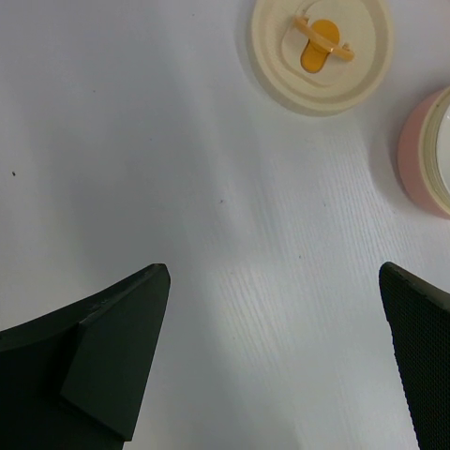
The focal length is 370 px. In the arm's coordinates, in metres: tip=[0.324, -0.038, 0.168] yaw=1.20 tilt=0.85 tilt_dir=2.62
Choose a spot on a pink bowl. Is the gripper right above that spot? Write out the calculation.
Pink bowl: pixel (410, 141)
Where the gripper would land: (240, 243)
Gap right in the image ≈ 0.133 m
Gap up in the image ≈ 0.082 m
Image right, in the arm's axes = (cos(yaw), sin(yaw)) = (cos(1.20), sin(1.20)) = (0.362, 0.932)
Image up, in the arm's axes = (-sin(yaw), cos(yaw)) = (-0.932, 0.362)
Move = gap right · image right + gap up · image up = 0.133 · (0.362, 0.932) + 0.082 · (-0.932, 0.362) = (-0.028, 0.154) m
Target = tip + move = (0.324, -0.038) + (-0.028, 0.154) = (0.296, 0.116) m
Distance to move = √((-0.028)² + 0.154²) = 0.157 m
Lined up (within 0.02 m)? 0.157 ≥ 0.02, so no
